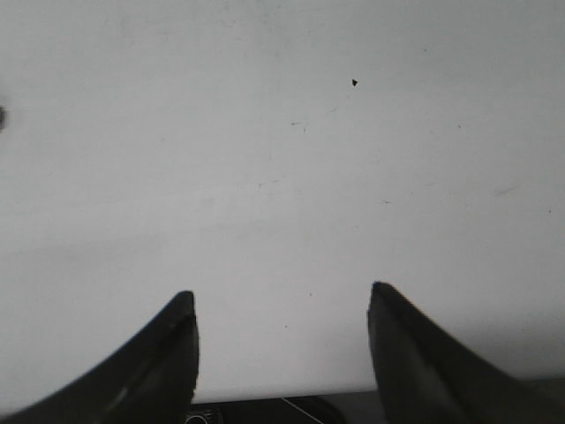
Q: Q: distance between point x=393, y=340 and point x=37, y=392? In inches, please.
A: about 12.4 inches
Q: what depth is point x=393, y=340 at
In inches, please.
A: about 3.7 inches
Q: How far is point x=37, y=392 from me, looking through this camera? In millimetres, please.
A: about 315 millimetres
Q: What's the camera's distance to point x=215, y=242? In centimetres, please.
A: about 32.7 centimetres
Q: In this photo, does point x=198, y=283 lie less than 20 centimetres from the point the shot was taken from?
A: nope
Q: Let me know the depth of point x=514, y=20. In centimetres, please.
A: about 34.3 centimetres
